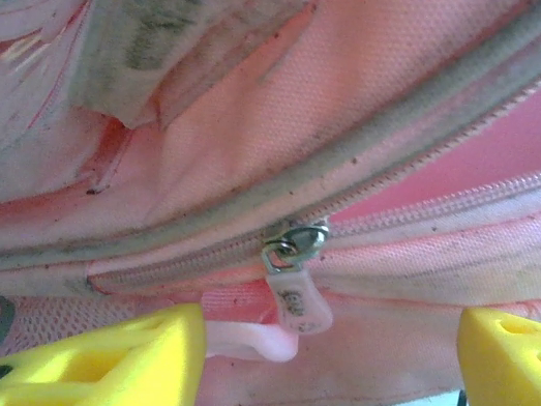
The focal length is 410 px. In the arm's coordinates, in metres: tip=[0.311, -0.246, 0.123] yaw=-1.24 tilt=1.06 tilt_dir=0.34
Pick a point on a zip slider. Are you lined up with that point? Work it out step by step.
Zip slider: pixel (304, 313)
Going straight down, the gripper lands at: (331, 339)
Error right in the image ≈ -0.007 m
Error up in the image ≈ 0.004 m
Image right, in the arm's axes = (cos(yaw), sin(yaw)) = (cos(-1.24), sin(-1.24)) = (0.325, -0.946)
Image up, in the arm's axes = (-sin(yaw), cos(yaw)) = (0.946, 0.325)
Move = error right × image right + error up × image up = -0.007 × (0.325, -0.946) + 0.004 × (0.946, 0.325) = (0.002, 0.008) m
Goal = tip + move = (0.311, -0.246) + (0.002, 0.008) = (0.313, -0.238) m
Length of the move = √(0.002² + 0.008²) = 0.008 m
Lined up (within 0.02 m)? 0.008 < 0.02, so yes
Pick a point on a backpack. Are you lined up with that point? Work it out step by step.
Backpack: pixel (277, 181)
Going straight down, the gripper lands at: (331, 339)
Error right in the image ≈ -0.011 m
Error up in the image ≈ 0.023 m
Image right, in the arm's axes = (cos(yaw), sin(yaw)) = (cos(-1.24), sin(-1.24)) = (0.325, -0.946)
Image up, in the arm's axes = (-sin(yaw), cos(yaw)) = (0.946, 0.325)
Move = error right × image right + error up × image up = -0.011 × (0.325, -0.946) + 0.023 × (0.946, 0.325) = (0.018, 0.018) m
Goal = tip + move = (0.311, -0.246) + (0.018, 0.018) = (0.329, -0.228) m
Length of the move = √(0.018² + 0.018²) = 0.025 m
Lined up (within 0.02 m)? 0.025 ≥ 0.02, so no
